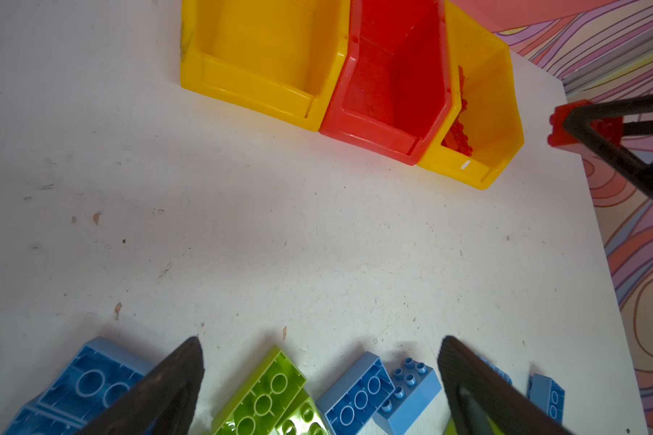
> Viewing this image upside down (turned, not mirrored), which side of the green lego @ (252, 413) is the blue brick @ (545, 392) on, left or right?
left
> Moving the blue lego @ (361, 390) and the blue brick @ (545, 392) only sideways so that one eclipses the other as seen from the camera, which gets eclipsed, the blue lego @ (361, 390) or the blue brick @ (545, 392)?
the blue brick
> If the gripper were lined up over the blue brick @ (545, 392) but meant to reach the green lego @ (252, 413), which way should it shift in the image, right or left?
left
